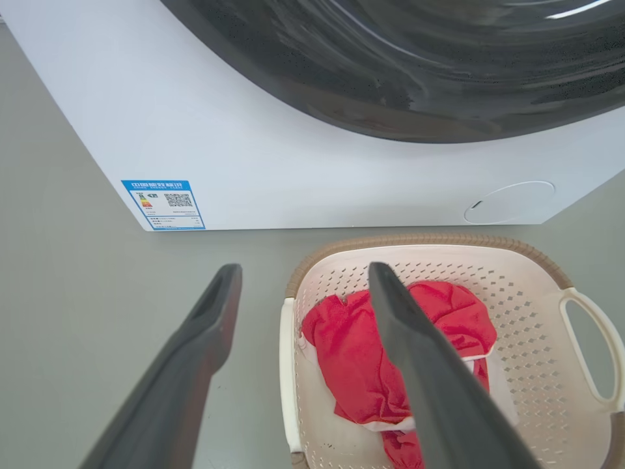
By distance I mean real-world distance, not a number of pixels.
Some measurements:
Q1. What's the as-the-crow-flies distance from the spot at x=393, y=87 to the spot at x=152, y=329? A rough figure will do. Answer in a sentence.
A1. Going straight from the spot at x=393, y=87 to the spot at x=152, y=329 covers 378 mm.

Q2. please estimate depth for the spot at x=321, y=213
A rough figure will do. Answer in a sentence.
A2. Measured from the camera, the spot at x=321, y=213 is 410 mm away.

Q3. Out of the spot at x=26, y=344 and the spot at x=424, y=80, which is closer in? Answer in a sentence.
A3. In the depth comparison of the spot at x=26, y=344 and the spot at x=424, y=80, the closer one is the spot at x=424, y=80.

Q4. What distance is the spot at x=152, y=329 from the camera at? A rough figure will do. Answer in a sentence.
A4. From where the picture was taken, the spot at x=152, y=329 is about 395 mm away.

Q5. Tell me whether the spot at x=422, y=179 is closer to the camera than the spot at x=284, y=49. True or false?
A5. False.

Q6. What is the distance between the camera and the spot at x=393, y=87? A rough figure will do. Answer in a sentence.
A6. From the lens, the spot at x=393, y=87 is about 217 mm away.

Q7. How far is the spot at x=26, y=344 from the spot at x=422, y=179? A rough figure will do. Answer in a sentence.
A7. As the crow flies, the spot at x=26, y=344 to the spot at x=422, y=179 is 507 mm.

